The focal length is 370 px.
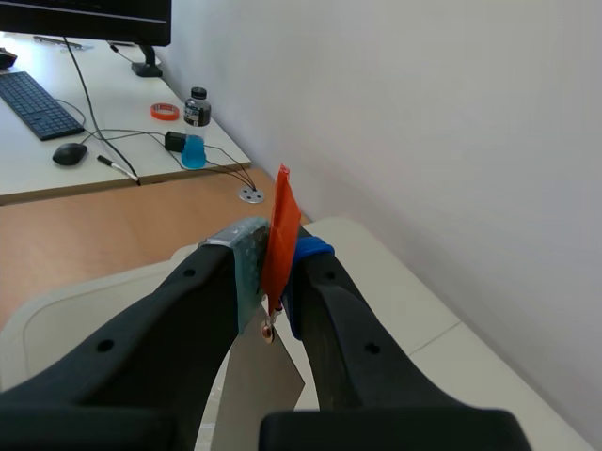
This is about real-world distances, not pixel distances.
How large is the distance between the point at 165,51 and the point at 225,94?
1.819 ft

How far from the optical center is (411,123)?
72.0 cm

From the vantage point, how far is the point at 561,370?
60.1 centimetres

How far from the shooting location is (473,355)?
20.63 inches

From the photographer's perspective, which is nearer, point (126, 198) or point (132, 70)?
point (126, 198)

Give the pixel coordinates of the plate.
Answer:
(256, 396)

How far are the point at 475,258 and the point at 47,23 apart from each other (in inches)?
52.04

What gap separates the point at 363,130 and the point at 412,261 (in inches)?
12.16

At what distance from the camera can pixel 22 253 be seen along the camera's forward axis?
72.2 centimetres

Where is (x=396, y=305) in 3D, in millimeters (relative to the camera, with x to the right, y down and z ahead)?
(138, 126, 563)

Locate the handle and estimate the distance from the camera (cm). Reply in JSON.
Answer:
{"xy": [279, 236], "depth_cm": 10.5}

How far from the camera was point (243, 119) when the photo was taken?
120.4 centimetres

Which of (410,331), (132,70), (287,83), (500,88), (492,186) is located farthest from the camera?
(132,70)

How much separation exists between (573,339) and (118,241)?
2.884 feet

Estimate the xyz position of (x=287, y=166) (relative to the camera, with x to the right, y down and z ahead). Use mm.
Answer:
(-55, -165, 1074)

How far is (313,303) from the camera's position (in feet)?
0.293

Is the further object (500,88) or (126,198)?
(126,198)

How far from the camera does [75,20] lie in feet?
3.621

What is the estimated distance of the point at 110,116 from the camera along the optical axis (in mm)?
1163
